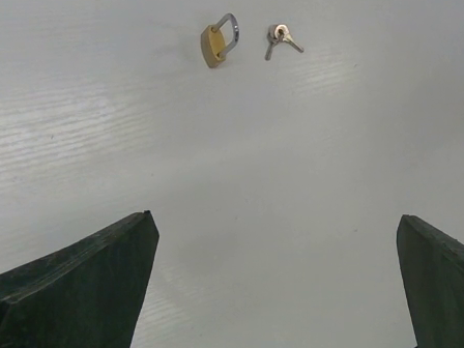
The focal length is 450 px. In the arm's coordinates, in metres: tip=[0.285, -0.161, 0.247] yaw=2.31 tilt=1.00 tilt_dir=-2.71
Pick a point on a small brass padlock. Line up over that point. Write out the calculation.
Small brass padlock: pixel (213, 48)
Spot straight below the gripper: (164, 201)
Gap right in the picture: about 0.032 m
Gap up in the picture: about 0.124 m
Picture right, in the arm's axes = (cos(yaw), sin(yaw)) = (cos(2.31), sin(2.31)) = (-0.674, 0.739)
Picture up, in the arm's axes = (-sin(yaw), cos(yaw)) = (-0.739, -0.674)
Move = gap right * picture right + gap up * picture up = 0.032 * (-0.674, 0.739) + 0.124 * (-0.739, -0.674) = (-0.113, -0.060) m
Target = tip + move = (0.285, -0.161) + (-0.113, -0.060) = (0.172, -0.221) m
Length of the move = sqrt((-0.113)^2 + (-0.060)^2) = 0.128 m
Lined up to begin with (within 0.02 m)? 0.128 >= 0.02, so no
